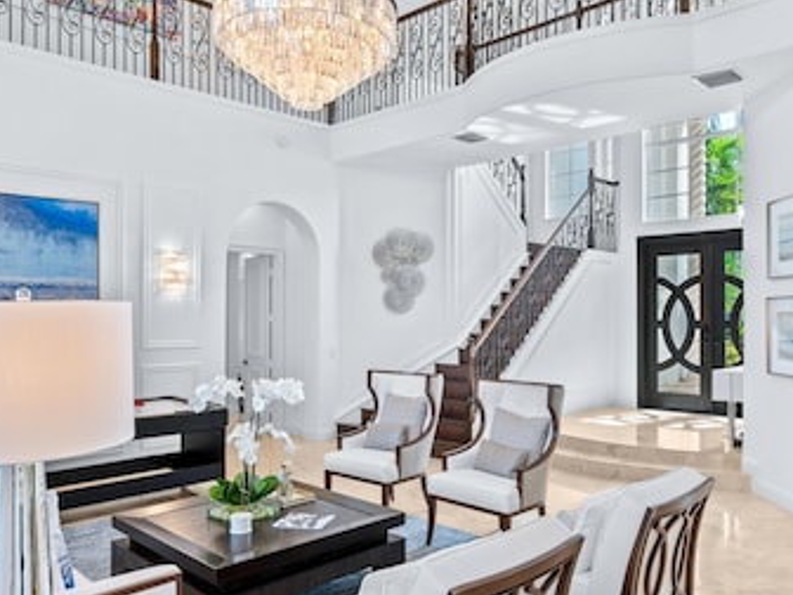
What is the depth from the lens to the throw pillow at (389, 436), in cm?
554.3
